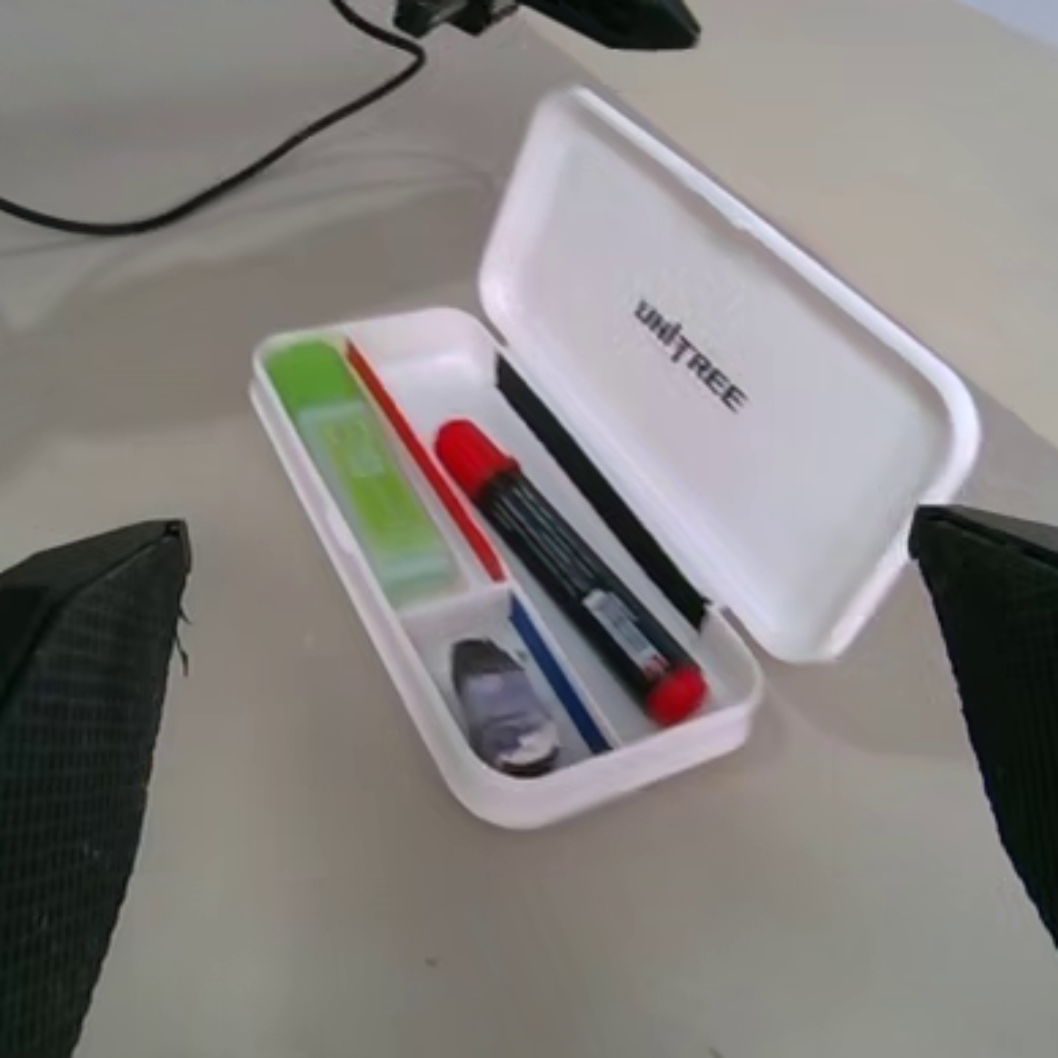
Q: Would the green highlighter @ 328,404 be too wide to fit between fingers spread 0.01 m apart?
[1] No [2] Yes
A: [2]
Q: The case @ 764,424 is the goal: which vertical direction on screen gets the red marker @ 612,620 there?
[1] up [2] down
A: [1]
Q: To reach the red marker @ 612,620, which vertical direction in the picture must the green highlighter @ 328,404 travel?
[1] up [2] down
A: [2]
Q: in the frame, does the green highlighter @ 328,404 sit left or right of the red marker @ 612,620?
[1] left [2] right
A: [1]
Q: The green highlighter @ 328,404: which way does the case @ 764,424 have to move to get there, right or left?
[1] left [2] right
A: [1]
